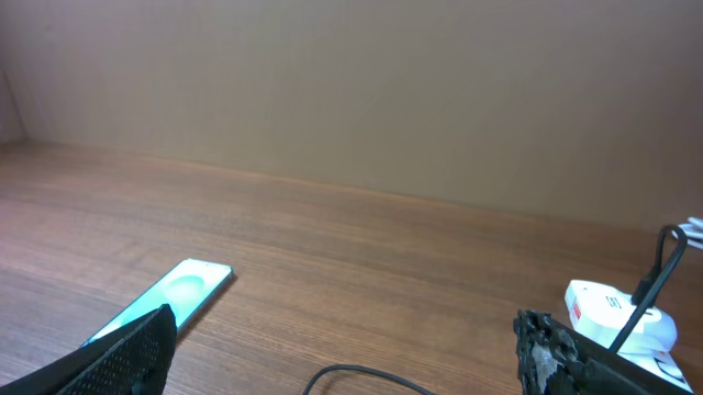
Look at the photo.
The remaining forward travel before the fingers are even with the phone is 9.3 in.
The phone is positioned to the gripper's left.
